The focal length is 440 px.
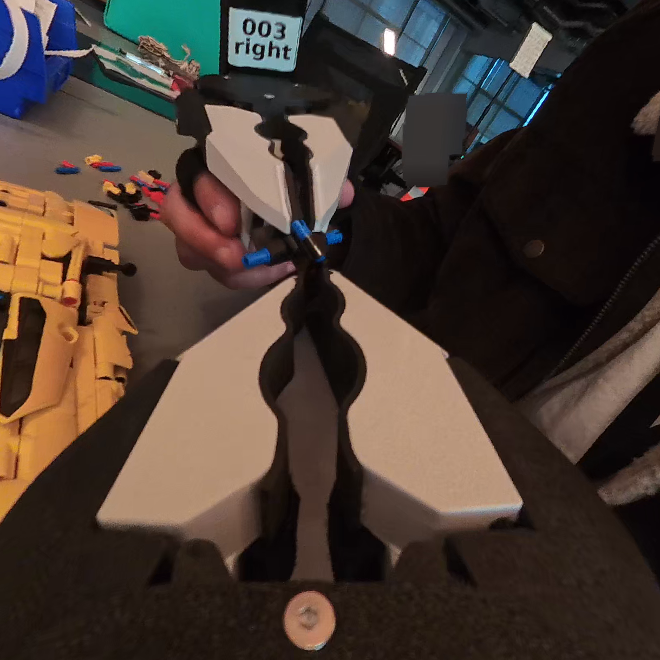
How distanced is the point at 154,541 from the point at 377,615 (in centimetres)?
3.2

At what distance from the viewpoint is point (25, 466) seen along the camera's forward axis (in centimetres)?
12.7

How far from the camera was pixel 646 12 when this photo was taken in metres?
0.294

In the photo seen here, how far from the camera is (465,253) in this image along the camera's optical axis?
15.04 inches

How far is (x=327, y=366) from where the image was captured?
34.1cm

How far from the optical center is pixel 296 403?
295 mm

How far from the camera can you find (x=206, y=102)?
0.681ft

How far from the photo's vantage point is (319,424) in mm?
289

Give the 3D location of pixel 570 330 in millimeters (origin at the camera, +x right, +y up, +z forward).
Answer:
(175, 0, 324)

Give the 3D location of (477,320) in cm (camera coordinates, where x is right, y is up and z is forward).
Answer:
(12.3, 0.9, 37.1)

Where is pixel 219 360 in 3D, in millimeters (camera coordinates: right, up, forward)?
(-24, -7, 95)

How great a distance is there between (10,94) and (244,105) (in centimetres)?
35.3

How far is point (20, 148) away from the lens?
0.386 metres

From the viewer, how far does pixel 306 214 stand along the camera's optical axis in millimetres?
154
